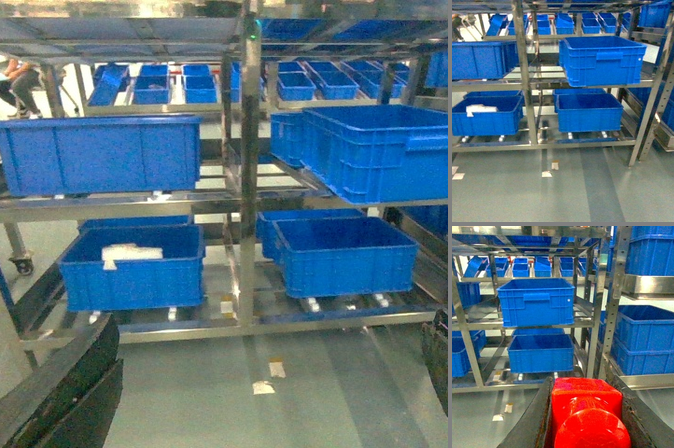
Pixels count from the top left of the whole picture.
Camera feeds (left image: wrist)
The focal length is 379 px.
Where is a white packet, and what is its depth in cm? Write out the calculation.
Pixel: (133, 253)
Edge pixels: (102, 260), (155, 247)
Apparent size = √((155 - 102)² + (260 - 247)²) = 55 px
Physical size ≈ 15.6 cm
Depth = focal length · physical size / apparent size = 379 · 15.6 / 55 = 107.5 cm
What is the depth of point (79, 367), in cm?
7.9
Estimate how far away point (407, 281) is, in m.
1.254
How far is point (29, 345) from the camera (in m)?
1.064
